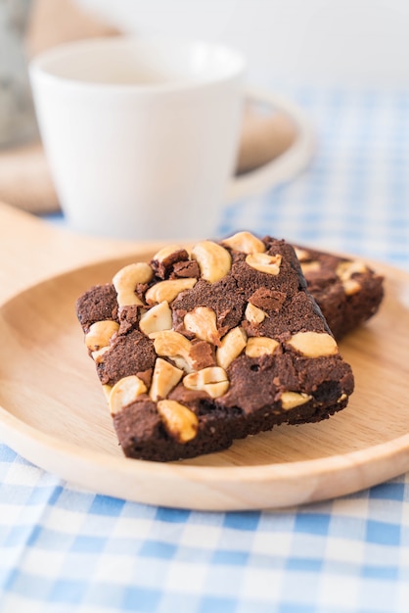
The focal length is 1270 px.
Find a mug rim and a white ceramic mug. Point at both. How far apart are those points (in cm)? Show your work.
Mug rim: at (148, 42), depth ~ 51.1 cm
White ceramic mug: at (139, 132), depth ~ 46.8 cm
Offset in the image plane ~ 4.2 cm
Depth offset = 51.1 - 46.8 = 4.3 cm
Total distance = sqrt(offset in the image plane**2 + depth offset**2) = sqrt(4.2**2 + 4.3**2) = 6.0 cm
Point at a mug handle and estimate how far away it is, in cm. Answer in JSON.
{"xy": [283, 160], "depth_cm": 54.4}
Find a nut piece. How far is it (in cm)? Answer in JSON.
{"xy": [168, 290], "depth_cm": 37.5}
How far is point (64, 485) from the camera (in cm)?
35.3
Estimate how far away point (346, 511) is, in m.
0.344
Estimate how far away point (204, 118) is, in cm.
47.5
